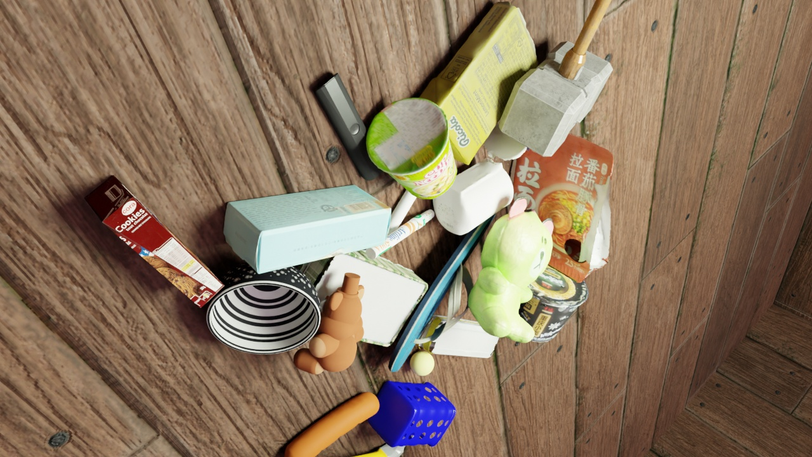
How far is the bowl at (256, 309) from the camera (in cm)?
65.1
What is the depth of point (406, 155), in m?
0.652
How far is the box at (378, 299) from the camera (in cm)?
77.5
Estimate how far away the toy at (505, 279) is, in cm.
85.3
